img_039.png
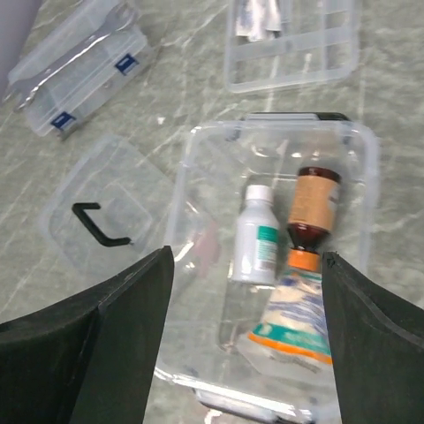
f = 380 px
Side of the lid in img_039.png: left.
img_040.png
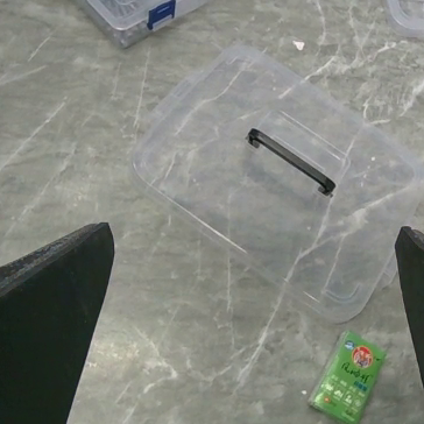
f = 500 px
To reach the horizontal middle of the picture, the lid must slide left.
